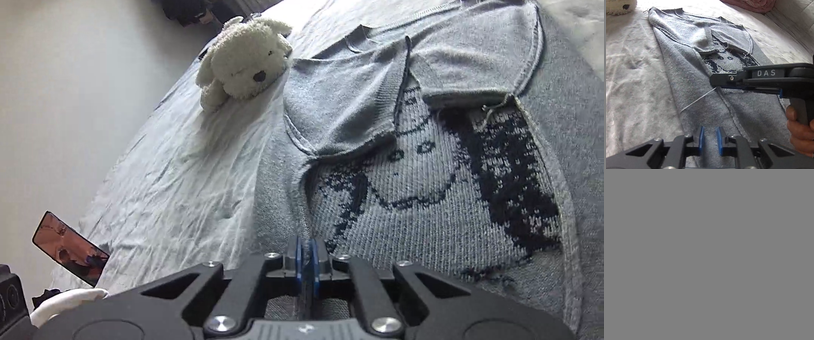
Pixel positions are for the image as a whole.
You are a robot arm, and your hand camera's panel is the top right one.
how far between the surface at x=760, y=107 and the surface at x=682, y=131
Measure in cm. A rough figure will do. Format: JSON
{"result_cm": 14}
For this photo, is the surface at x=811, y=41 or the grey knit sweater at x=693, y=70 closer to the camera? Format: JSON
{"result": "grey knit sweater at x=693, y=70"}
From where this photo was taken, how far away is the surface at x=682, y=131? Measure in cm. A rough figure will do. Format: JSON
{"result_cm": 15}
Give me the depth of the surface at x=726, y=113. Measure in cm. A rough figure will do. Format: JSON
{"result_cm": 18}
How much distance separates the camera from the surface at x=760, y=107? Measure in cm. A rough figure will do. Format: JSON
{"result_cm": 22}
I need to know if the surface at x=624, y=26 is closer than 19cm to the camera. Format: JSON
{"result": false}
